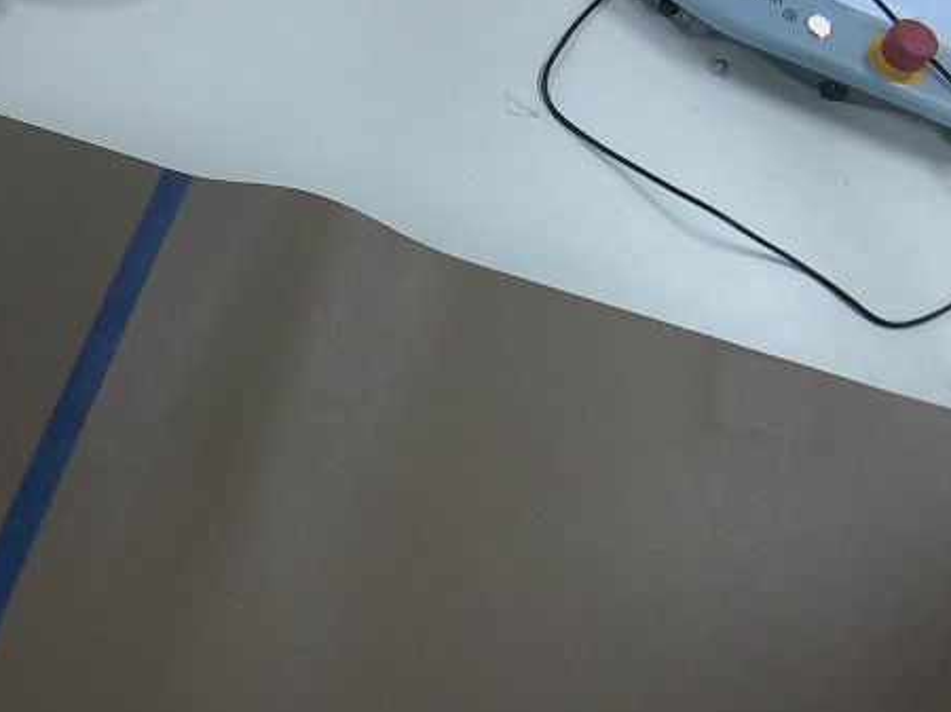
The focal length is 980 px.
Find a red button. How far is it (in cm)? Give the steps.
Location: (907, 47)
Edges: (889, 65), (927, 28)
Size in pixels = √((927 − 889)² + (65 − 28)²) = 53 px
True size ≈ 2.8 cm
Distance from the camera = focal length × true size / size in pixels = 980 × 2.8 / 53 = 51.8 cm
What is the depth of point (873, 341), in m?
0.514
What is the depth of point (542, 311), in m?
0.349
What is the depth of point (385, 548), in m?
0.299
